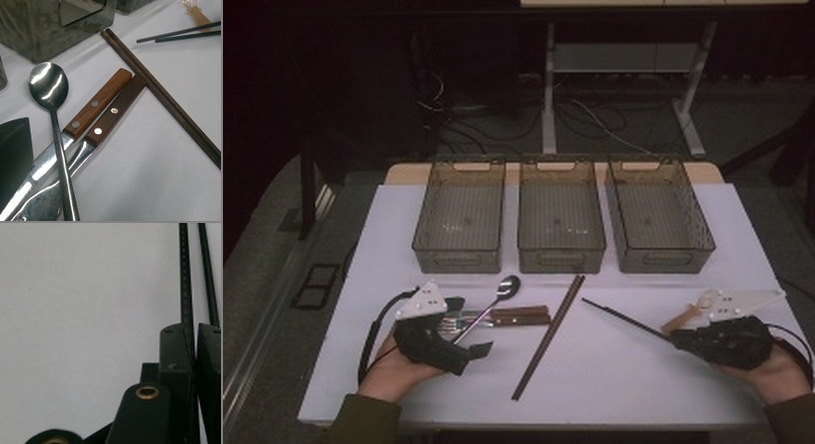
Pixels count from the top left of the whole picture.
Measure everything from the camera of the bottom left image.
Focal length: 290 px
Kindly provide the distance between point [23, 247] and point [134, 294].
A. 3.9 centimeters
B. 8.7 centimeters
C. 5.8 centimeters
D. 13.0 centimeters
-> B
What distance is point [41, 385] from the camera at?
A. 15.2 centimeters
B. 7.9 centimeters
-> A
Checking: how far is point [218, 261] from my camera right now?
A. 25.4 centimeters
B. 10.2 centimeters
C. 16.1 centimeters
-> C
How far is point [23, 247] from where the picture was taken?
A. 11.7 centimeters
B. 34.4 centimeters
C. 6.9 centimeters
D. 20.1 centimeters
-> D
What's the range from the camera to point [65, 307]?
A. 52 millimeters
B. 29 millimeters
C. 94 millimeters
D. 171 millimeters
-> D
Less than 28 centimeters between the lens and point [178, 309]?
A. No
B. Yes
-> B
